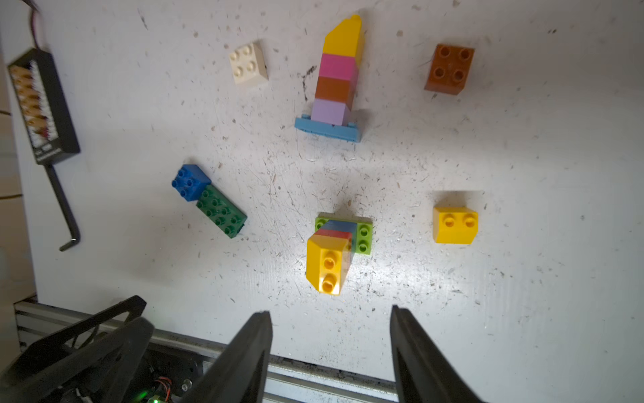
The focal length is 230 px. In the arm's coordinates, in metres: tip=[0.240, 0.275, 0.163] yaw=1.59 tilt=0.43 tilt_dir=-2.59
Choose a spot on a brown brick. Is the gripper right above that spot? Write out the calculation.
Brown brick: at (449, 69)
Going straight down, the gripper lands at: (360, 235)
Error right in the image ~ 0.077 m
Error up in the image ~ 0.146 m
Image right, in the arm's axes = (cos(yaw), sin(yaw)) = (cos(1.59), sin(1.59)) = (-0.019, 1.000)
Image up, in the arm's axes = (-sin(yaw), cos(yaw)) = (-1.000, -0.019)
Move = error right * image right + error up * image up = 0.077 * (-0.019, 1.000) + 0.146 * (-1.000, -0.019) = (-0.147, 0.074) m
New position = tip + move = (0.240, 0.275) + (-0.147, 0.074) = (0.093, 0.349) m
Length of the move = sqrt((-0.147)**2 + 0.074**2) = 0.165 m
Lined up (within 0.02 m)? 0.165 >= 0.02, so no
